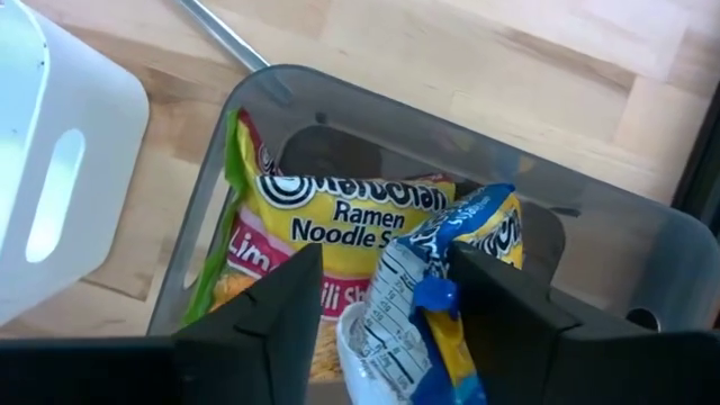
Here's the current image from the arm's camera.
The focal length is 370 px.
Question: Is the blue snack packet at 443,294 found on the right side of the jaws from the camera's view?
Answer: Yes

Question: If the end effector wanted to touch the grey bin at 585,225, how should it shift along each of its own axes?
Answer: 4.8 inches right / 1.3 inches down / 3.9 inches forward

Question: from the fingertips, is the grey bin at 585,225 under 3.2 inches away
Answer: No

